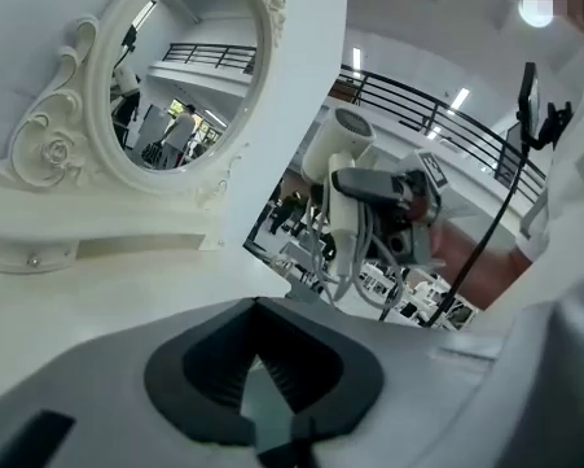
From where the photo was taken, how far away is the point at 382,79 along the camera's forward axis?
8.849 ft

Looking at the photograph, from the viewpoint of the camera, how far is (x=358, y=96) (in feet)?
9.486

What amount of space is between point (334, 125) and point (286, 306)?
21.8 cm

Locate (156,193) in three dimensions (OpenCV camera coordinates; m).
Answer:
(-0.378, -0.106, 0.454)

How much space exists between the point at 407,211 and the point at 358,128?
120 millimetres

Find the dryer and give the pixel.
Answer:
[348,157]

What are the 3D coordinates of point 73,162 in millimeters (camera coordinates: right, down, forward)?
(-416, -126, 215)

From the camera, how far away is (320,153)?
0.245 metres

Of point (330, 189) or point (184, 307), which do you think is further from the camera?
point (184, 307)

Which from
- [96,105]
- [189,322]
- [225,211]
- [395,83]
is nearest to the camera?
[189,322]

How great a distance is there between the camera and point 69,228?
0.201m

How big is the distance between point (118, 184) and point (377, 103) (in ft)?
12.502

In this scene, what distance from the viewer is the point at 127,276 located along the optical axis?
333 mm

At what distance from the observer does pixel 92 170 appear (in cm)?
26.3

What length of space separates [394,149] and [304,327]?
333.2 centimetres

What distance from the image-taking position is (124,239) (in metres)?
0.371

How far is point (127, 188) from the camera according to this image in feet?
1.193

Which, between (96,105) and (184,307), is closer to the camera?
(96,105)
